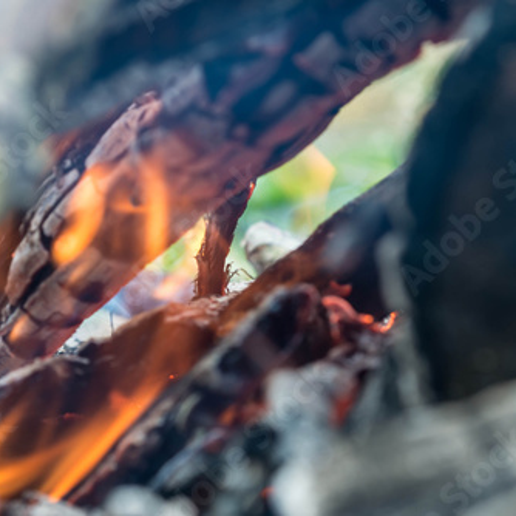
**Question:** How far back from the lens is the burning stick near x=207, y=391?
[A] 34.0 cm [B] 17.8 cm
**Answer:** [A]

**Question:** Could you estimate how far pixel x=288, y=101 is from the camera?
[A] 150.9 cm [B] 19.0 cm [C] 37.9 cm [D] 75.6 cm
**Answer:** [C]

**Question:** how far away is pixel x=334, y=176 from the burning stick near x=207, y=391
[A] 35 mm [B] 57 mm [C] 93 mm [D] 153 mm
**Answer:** [D]

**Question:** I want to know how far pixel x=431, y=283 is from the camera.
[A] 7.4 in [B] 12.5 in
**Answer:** [B]

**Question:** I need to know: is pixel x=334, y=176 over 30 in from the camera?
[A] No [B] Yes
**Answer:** [A]

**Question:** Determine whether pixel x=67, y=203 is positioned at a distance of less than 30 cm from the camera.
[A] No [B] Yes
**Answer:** [A]

